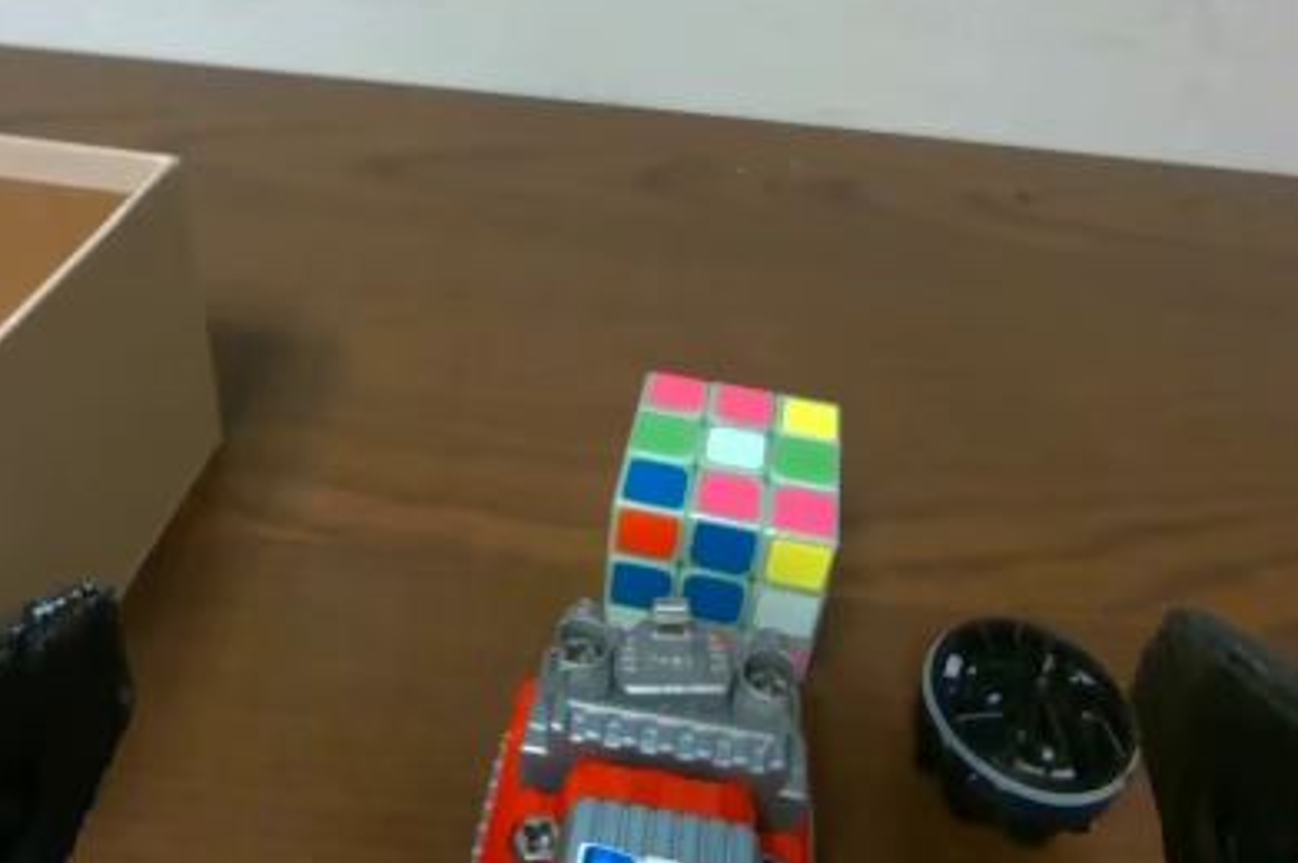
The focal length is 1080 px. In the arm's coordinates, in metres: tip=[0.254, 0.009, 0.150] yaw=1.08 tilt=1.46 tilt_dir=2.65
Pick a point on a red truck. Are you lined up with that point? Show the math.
Red truck: pixel (658, 775)
Spot straight below the gripper: below the image
Gap right in the image ≈ 0.010 m
Gap up in the image ≈ 0.058 m
Image right, in the arm's axes = (cos(yaw), sin(yaw)) = (cos(1.08), sin(1.08)) = (0.471, 0.882)
Image up, in the arm's axes = (-sin(yaw), cos(yaw)) = (-0.882, 0.471)
Move = gap right * image right + gap up * image up = 0.010 * (0.471, 0.882) + 0.058 * (-0.882, 0.471) = (-0.046, 0.036) m
Target = tip + move = (0.254, 0.009) + (-0.046, 0.036) = (0.208, 0.045) m
Length of the move = sqrt((-0.046)^2 + 0.036^2) = 0.058 m
Lined up (within 0.02 m)? 0.058 >= 0.02, so no
